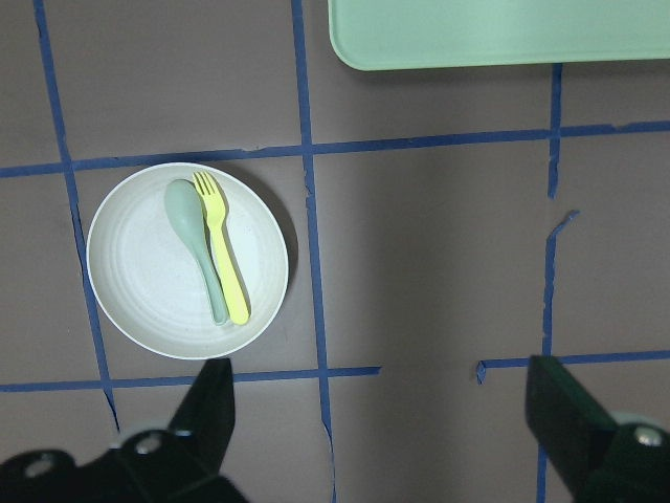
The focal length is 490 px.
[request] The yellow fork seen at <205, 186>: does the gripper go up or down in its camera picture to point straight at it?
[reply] up
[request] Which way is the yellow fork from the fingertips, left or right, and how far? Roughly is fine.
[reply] left by 0.15 m
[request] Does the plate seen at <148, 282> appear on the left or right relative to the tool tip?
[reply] left
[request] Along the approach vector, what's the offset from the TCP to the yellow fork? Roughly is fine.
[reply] approximately 0.33 m
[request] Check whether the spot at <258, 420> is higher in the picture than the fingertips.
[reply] no
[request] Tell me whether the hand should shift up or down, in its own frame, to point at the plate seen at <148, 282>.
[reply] down
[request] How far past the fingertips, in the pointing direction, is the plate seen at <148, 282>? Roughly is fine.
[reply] approximately 0.34 m
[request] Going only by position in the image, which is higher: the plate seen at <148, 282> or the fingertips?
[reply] the plate seen at <148, 282>
